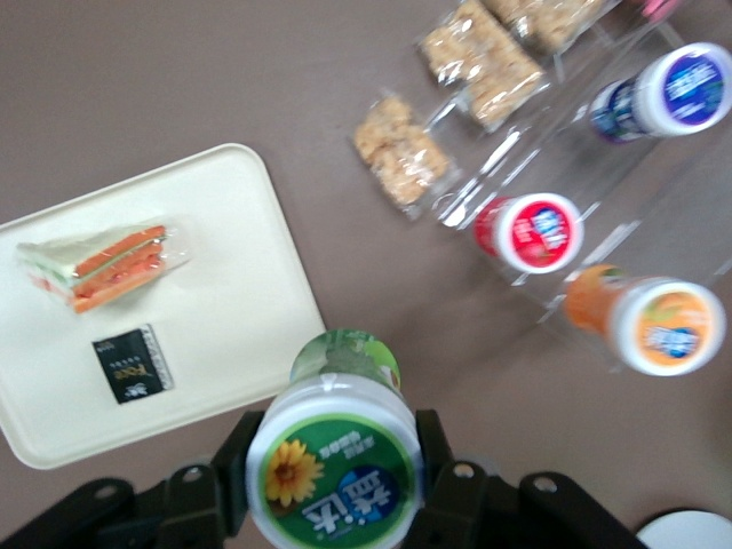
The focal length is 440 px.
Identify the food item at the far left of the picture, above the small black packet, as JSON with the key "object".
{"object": "wrapped sandwich"}
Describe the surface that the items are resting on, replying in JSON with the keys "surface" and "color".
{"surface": "flat, plain tabletop", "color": "greyish brown"}
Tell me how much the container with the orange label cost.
I can't tell what it cost from the photo.
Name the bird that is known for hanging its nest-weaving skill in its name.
The weaver bird
How much distance separates the camera from the spot at pixel <16, 373>? No need to be exact.
19 inches
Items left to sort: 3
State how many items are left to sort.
There are 3 items left to sort.
